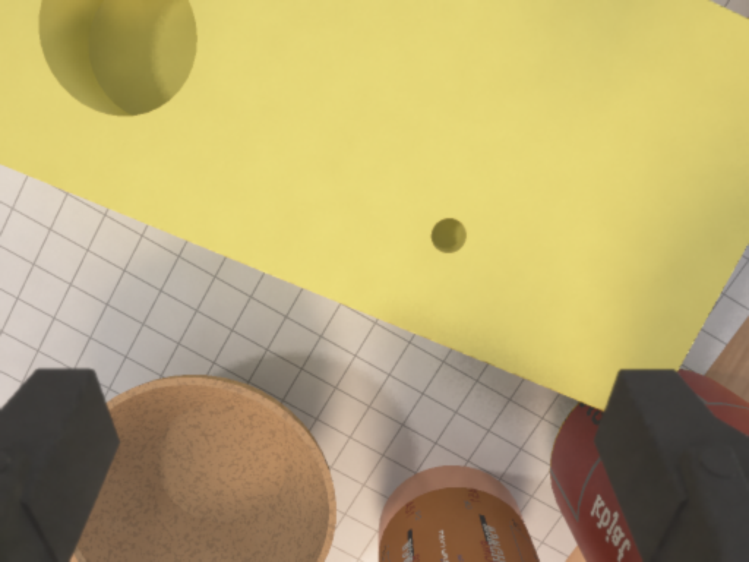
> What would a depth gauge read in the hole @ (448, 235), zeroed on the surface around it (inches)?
around 0.4 inches
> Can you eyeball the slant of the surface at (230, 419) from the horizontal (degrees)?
around 0°
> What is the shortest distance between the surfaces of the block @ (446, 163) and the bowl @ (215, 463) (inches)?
around 1.4 inches
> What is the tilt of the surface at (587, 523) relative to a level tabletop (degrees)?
around 90°
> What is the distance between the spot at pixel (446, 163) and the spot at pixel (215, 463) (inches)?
around 5.3 inches
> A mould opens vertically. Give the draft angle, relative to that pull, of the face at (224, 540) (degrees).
around 44°
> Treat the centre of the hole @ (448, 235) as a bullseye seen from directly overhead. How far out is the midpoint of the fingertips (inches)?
around 1.2 inches
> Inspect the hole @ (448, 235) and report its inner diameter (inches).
around 0.4 inches
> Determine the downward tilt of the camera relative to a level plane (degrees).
around 78°
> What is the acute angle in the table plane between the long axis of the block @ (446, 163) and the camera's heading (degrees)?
around 70°
